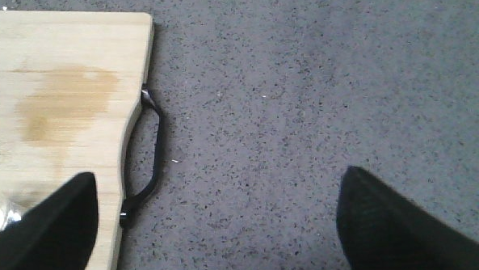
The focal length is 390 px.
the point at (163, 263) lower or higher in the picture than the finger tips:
lower
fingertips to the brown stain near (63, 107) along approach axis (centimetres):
18.6
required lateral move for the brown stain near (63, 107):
left
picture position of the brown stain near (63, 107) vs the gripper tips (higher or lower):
higher
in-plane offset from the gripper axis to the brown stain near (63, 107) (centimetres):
12.1 left / 4.9 down
